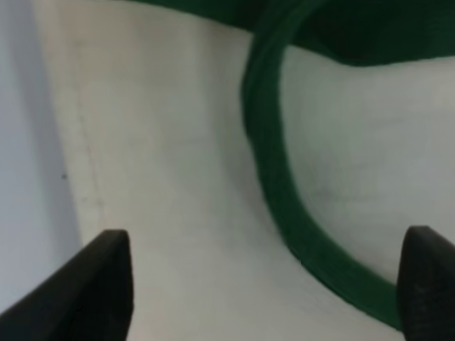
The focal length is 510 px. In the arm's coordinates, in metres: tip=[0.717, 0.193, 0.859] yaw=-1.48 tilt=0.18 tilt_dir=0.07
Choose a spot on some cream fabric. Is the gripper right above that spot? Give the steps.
Cream fabric: at (171, 144)
Spot straight below the gripper: (257, 159)
Error right in the image ≈ -0.037 m
Error up in the image ≈ 0.005 m
Image right, in the arm's axes = (cos(yaw), sin(yaw)) = (cos(-1.48), sin(-1.48)) = (0.091, -0.996)
Image up, in the arm's axes = (-sin(yaw), cos(yaw)) = (0.996, 0.091)
Move = error right · image right + error up · image up = -0.037 · (0.091, -0.996) + 0.005 · (0.996, 0.091) = (0.002, 0.037) m
New position = tip + move = (0.717, 0.193) + (0.002, 0.037) = (0.719, 0.230) m
Length of the move = √(0.002² + 0.037²) = 0.037 m
Lined up (within 0.02 m)? 0.037 ≥ 0.02, so no
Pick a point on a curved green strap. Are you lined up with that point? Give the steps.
Curved green strap: at (267, 144)
Spot straight below the gripper: (257, 159)
Error right in the image ≈ 0.005 m
Error up in the image ≈ 0.006 m
Image right, in the arm's axes = (cos(yaw), sin(yaw)) = (cos(-1.48), sin(-1.48)) = (0.091, -0.996)
Image up, in the arm's axes = (-sin(yaw), cos(yaw)) = (0.996, 0.091)
Move = error right · image right + error up · image up = 0.005 · (0.091, -0.996) + 0.006 · (0.996, 0.091) = (0.006, -0.004) m
New position = tip + move = (0.717, 0.193) + (0.006, -0.004) = (0.723, 0.189) m
Length of the move = √(0.006² + (-0.004)²) = 0.007 m
Lined up (within 0.02 m)? 0.007 < 0.02, so yes
